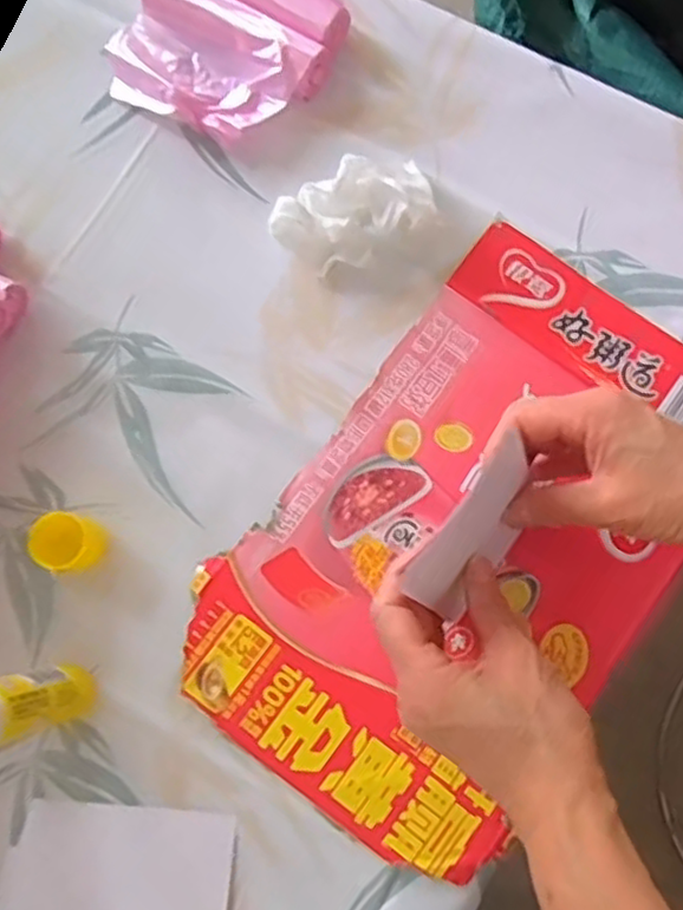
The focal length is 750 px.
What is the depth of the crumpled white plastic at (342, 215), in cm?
43.1
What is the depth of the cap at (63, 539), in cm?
40.2
